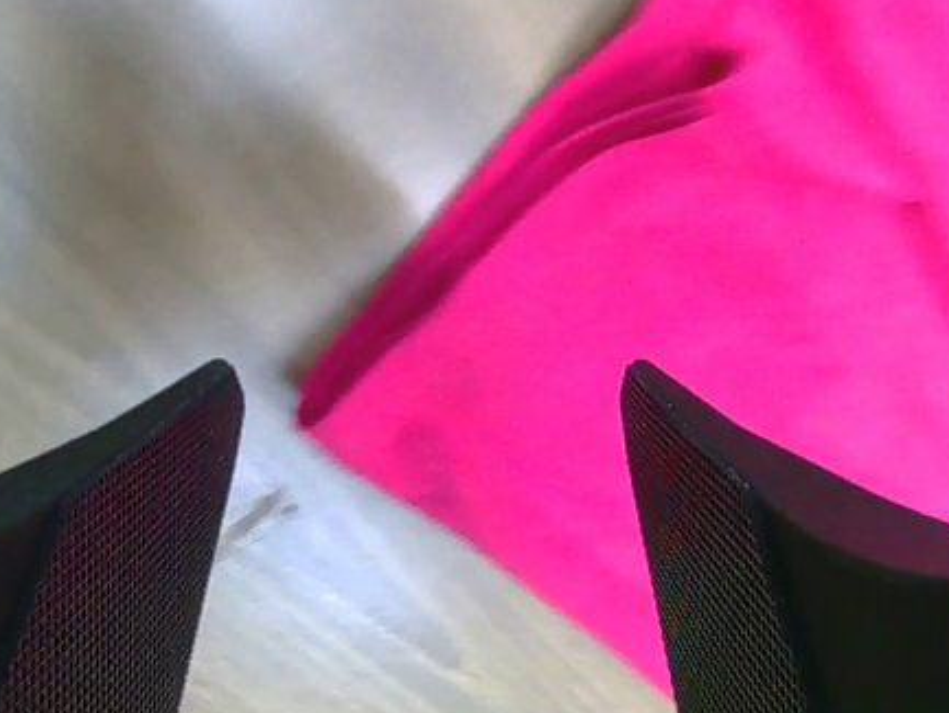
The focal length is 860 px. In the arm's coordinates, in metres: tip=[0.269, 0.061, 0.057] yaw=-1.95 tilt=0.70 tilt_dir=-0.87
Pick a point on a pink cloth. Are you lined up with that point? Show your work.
Pink cloth: at (842, 187)
Where the gripper would land if it went straight down: (352, 288)
Gap right in the picture ≈ 0.142 m
Gap up in the picture ≈ 0.013 m
Picture right, in the arm's axes = (cos(yaw), sin(yaw)) = (cos(-1.95), sin(-1.95)) = (-0.370, -0.929)
Picture up, in the arm's axes = (-sin(yaw), cos(yaw)) = (0.929, -0.370)
Move = gap right × picture right + gap up × picture up = 0.142 × (-0.370, -0.929) + 0.013 × (0.929, -0.370) = (-0.040, -0.137) m
Target = tip + move = (0.269, 0.061) + (-0.040, -0.137) = (0.229, -0.076) m
Length of the move = √((-0.040)² + (-0.137)²) = 0.143 m
Lined up (within 0.02 m)? 0.143 ≥ 0.02, so no
